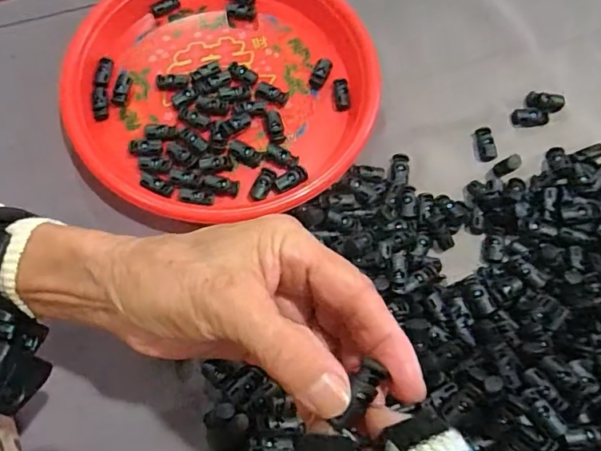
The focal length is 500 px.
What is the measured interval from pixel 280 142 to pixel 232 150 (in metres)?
0.04

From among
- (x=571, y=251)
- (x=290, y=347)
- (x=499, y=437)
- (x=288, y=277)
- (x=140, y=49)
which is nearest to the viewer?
(x=290, y=347)

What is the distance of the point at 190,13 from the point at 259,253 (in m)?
0.34

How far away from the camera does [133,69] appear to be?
0.43 m

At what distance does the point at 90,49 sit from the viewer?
1.310 ft

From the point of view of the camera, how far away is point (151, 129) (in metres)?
0.40

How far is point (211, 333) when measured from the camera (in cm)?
18.2

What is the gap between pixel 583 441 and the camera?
322 millimetres

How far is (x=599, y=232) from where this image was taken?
38.9 cm

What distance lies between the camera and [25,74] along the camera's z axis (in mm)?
434

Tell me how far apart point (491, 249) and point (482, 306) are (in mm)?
58

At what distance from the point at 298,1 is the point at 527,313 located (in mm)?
315

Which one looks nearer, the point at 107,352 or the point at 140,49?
the point at 107,352

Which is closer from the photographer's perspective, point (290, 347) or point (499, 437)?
point (290, 347)

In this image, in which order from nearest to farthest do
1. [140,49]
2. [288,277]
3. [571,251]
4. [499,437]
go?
[288,277], [499,437], [571,251], [140,49]

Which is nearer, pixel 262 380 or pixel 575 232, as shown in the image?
pixel 262 380

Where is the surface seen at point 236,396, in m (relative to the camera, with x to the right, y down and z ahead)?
(-0.044, 0.111, 0.328)

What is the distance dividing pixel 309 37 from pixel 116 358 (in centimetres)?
31.7

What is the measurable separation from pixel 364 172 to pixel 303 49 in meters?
0.13

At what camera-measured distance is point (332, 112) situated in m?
0.43

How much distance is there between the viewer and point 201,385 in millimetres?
347

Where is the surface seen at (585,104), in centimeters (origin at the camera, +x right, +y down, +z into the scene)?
(23.7, -10.4, 45.2)

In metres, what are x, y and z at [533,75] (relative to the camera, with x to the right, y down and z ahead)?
(0.198, -0.131, 0.456)
